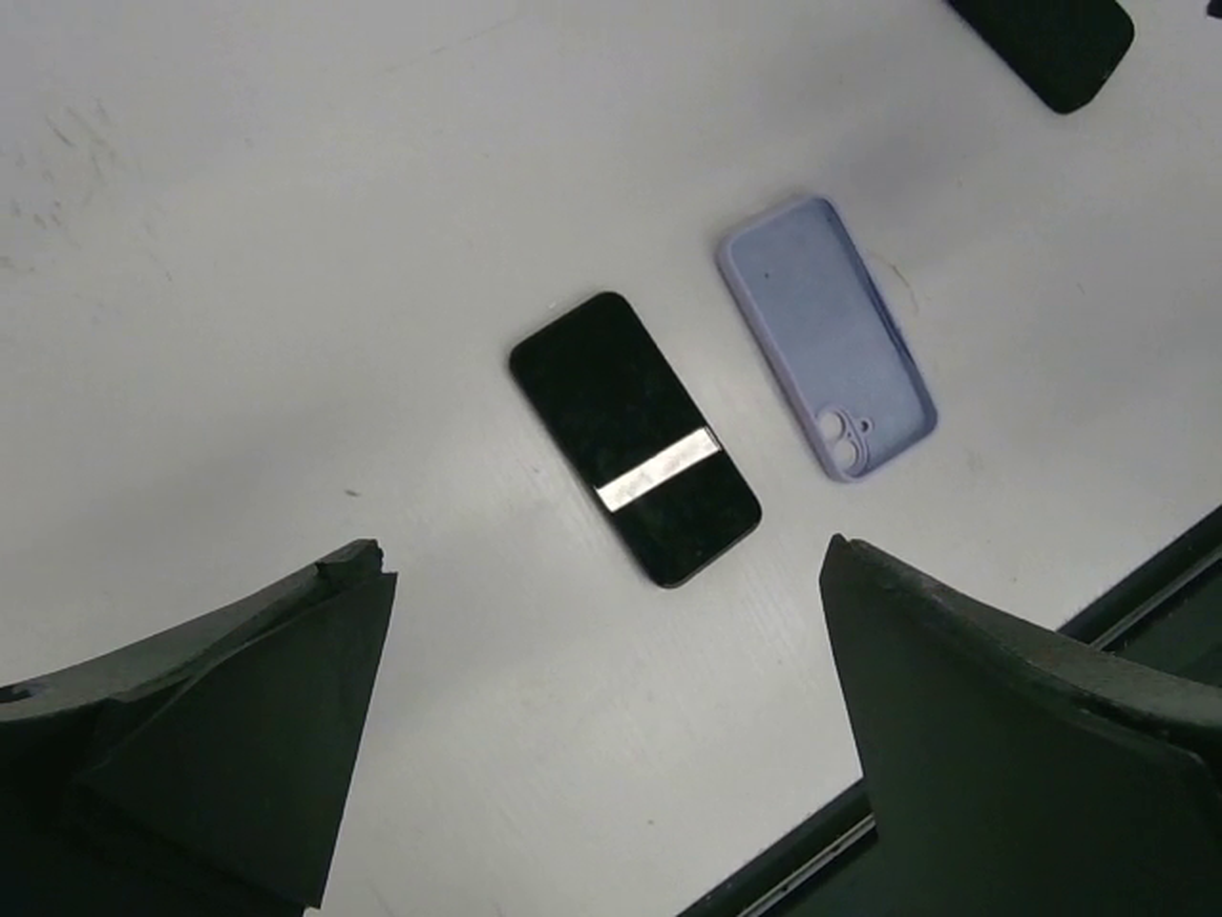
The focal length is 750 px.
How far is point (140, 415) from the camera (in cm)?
33.8
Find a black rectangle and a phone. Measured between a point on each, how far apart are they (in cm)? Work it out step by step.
Black rectangle: pixel (1062, 46), depth ≈ 44.7 cm
Phone: pixel (596, 377), depth ≈ 38.0 cm
Difference in the image plane ≈ 34.9 cm
Depth difference = 44.7 − 38.0 = 6.7 cm
Total distance = √(difference in the image plane² + depth difference²) = √(34.9² + 6.7²) = 35.5 cm
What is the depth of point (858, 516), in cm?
41.5
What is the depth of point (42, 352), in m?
0.33
